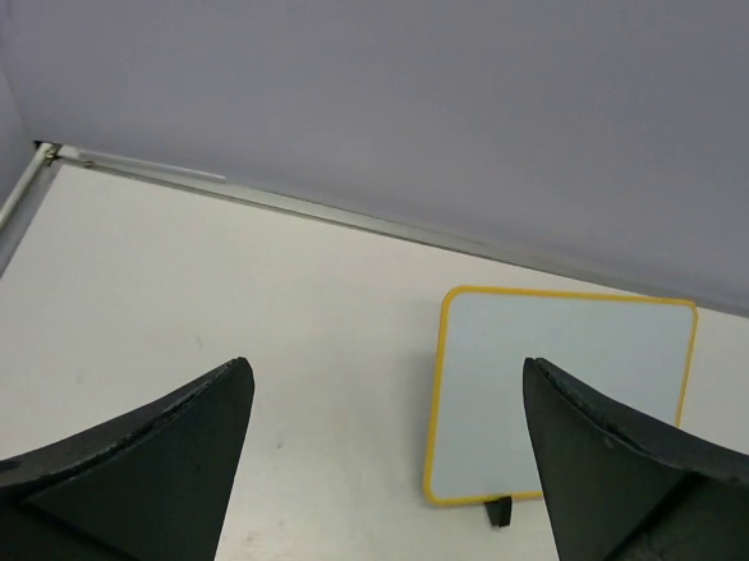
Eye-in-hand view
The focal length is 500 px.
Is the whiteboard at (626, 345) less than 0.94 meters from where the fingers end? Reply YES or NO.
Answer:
YES
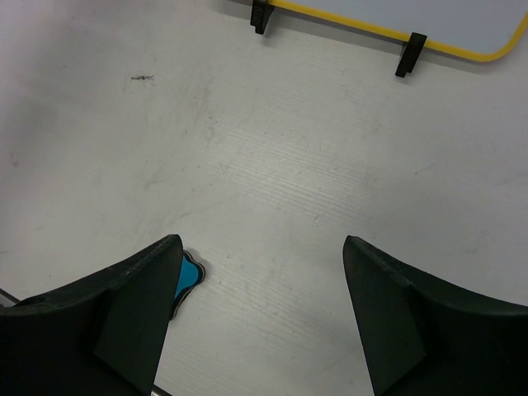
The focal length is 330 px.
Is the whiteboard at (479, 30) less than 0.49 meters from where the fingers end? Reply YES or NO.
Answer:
YES
